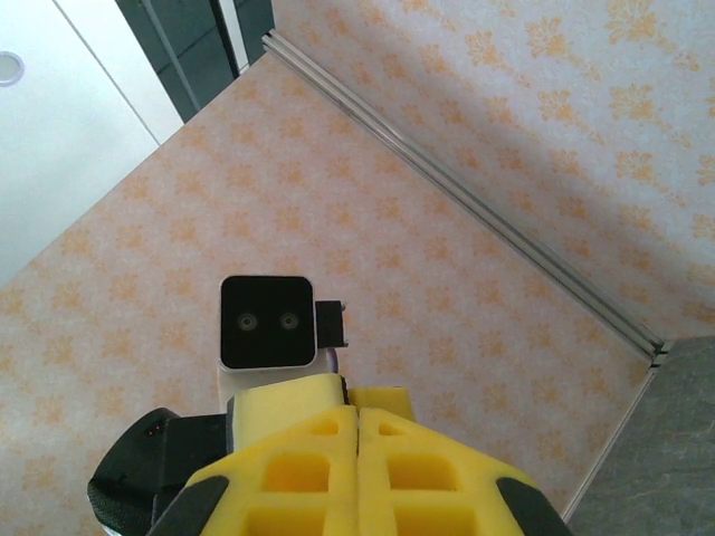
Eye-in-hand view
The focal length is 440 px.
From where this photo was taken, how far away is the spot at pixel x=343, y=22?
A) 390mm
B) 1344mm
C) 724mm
C) 724mm
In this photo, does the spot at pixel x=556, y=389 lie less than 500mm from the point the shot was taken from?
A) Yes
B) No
B) No
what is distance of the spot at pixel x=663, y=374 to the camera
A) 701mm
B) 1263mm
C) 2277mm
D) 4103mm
A) 701mm
